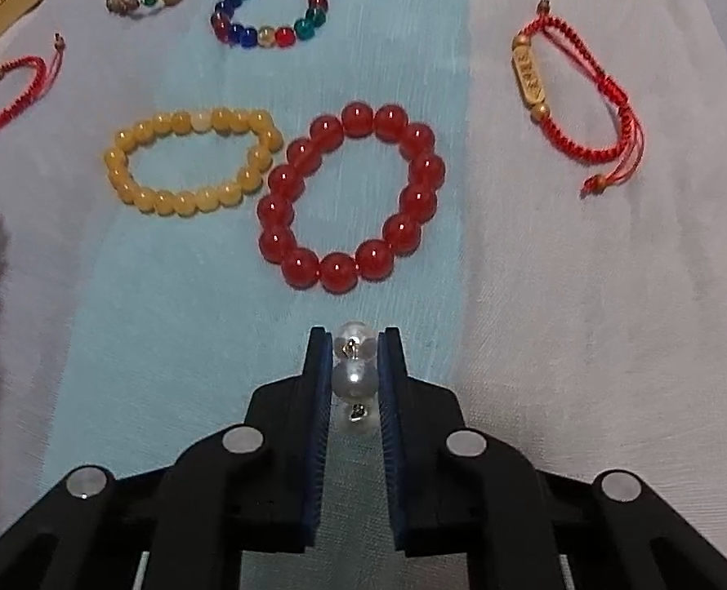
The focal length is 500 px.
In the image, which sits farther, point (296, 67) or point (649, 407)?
point (296, 67)

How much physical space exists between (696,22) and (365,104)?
0.196 m

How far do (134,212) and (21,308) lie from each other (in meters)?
0.068

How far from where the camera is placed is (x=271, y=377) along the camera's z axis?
169 millimetres

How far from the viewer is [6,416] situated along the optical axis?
0.167 metres

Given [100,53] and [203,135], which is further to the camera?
[100,53]

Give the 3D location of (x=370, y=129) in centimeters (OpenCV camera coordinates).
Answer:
(0.3, -6.6, 19.5)

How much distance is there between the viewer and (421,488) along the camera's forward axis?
2.93 inches

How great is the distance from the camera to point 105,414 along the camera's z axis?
16.7 centimetres

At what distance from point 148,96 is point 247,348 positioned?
5.30 inches

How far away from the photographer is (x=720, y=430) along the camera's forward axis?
143 millimetres

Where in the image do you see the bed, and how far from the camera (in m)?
(712, 262), 0.162 m

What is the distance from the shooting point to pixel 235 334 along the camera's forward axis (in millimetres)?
176

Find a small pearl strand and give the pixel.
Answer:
(353, 372)

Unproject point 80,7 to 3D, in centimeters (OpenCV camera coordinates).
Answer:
(-18.5, -17.8, 24.6)

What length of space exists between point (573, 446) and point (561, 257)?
0.219 feet

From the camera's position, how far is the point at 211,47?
0.220m

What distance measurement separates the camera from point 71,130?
209 millimetres

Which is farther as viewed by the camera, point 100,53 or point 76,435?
point 100,53
